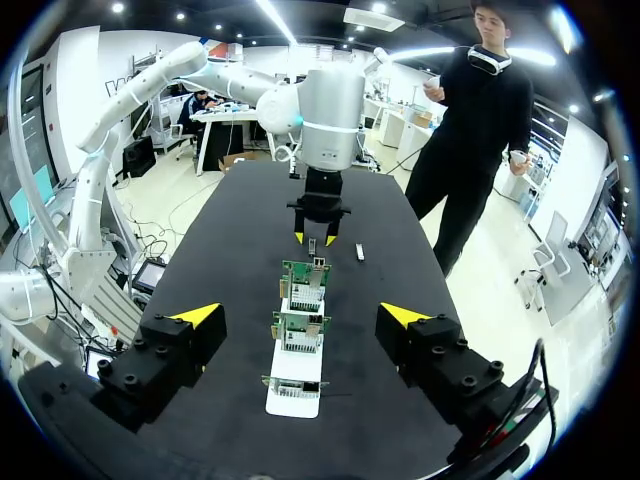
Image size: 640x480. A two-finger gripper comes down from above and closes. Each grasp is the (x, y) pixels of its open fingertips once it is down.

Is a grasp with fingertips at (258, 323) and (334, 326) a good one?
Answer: Yes

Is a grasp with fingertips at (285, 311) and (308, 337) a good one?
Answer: No

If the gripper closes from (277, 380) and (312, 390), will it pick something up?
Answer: No

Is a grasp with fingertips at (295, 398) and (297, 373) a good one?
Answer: Yes

